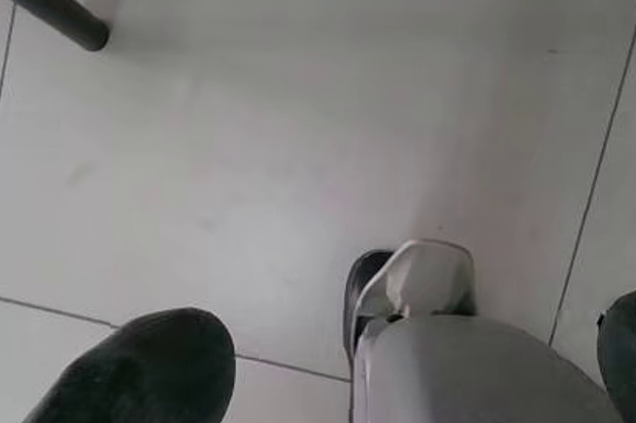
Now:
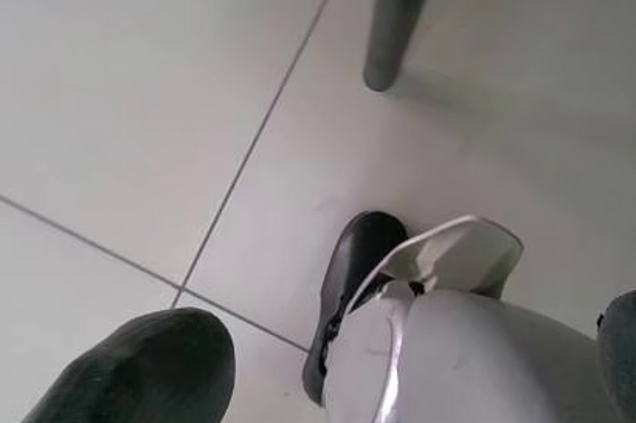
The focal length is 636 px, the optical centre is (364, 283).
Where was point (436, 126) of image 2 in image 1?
[160, 67]
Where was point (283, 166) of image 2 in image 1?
[27, 146]
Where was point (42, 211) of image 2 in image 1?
out of view
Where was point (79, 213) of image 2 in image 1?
out of view
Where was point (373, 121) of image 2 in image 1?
[99, 80]
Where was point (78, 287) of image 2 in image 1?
out of view
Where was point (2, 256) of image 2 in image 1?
out of view
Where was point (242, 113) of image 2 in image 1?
out of view
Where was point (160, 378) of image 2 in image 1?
on the gripper
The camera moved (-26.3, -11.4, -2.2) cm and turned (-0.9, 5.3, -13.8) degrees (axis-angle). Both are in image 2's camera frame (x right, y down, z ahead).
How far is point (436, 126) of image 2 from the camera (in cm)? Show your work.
Match in image 1: (160, 67)
Lens distortion: small
Corrected for the turn = (160, 67) rotated by (0.9, -5.3, 13.8) degrees = (154, -2)
Disparity in x = 154 - 436 = -282 px
Pixels from centre = 154 - 364 = -210 px
Depth = (focal length * move right - pixels from centre * move ahead) / disparity = (636 * (-26.3) - (-210) * (-2.2)) / (-282) = (-16726.8 - 462) / (-282) = -17188.8 / (-282) = 61.0 cm
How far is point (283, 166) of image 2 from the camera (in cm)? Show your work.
Match in image 1: (27, 146)
Lens distortion: small
Corrected for the turn = (27, 146) rotated by (0.9, -5.3, 13.8) degrees = (-6, 40)
Disparity in x = -6 - 283 = -289 px
Pixels from centre = -6 - 364 = -370 px
Depth = (focal length * move right - pixels from centre * move ahead) / disparity = (636 * (-26.3) - (-370) * (-2.2)) / (-289) = (-16726.8 - 814) / (-289) = -17540.8 / (-289) = 60.7 cm
